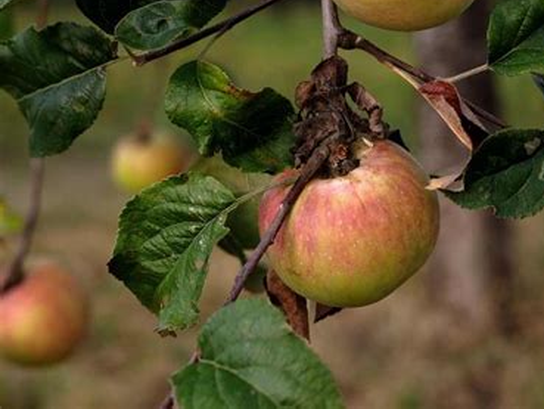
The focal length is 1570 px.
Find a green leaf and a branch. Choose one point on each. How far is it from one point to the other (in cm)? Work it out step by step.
Green leaf: at (171, 244), depth ≈ 62.4 cm
Branch: at (229, 21), depth ≈ 62.0 cm
Gap across the image ≈ 9.1 cm
Depth gap = 62.4 - 62.0 = 0.4 cm
Total distance = sqrt(gap across the image^2 + depth gap^2) = sqrt(9.1^2 + 0.4^2) = 9.1 cm
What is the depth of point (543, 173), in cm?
61.3
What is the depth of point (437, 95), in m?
0.603
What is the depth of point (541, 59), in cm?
63.6
